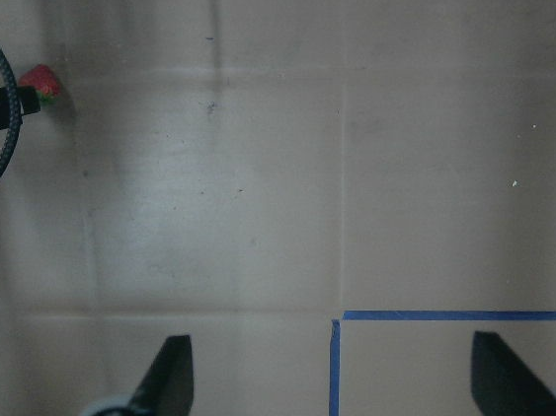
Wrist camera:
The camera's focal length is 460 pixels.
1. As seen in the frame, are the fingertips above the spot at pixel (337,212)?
No
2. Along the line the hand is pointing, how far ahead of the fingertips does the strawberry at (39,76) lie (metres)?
0.264 metres
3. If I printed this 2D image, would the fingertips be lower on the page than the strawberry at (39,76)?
Yes
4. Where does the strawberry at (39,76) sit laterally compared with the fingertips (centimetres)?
Left 24.5 centimetres
